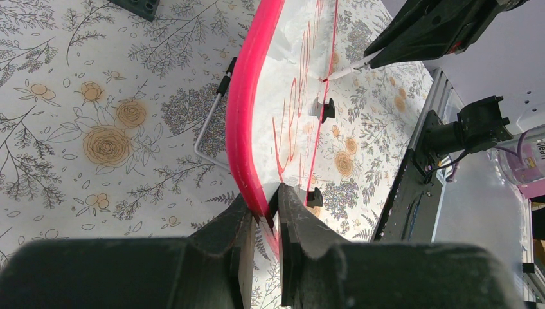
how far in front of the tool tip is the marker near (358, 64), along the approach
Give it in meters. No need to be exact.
0.21 m

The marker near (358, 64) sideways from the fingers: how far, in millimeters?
Right by 100 mm

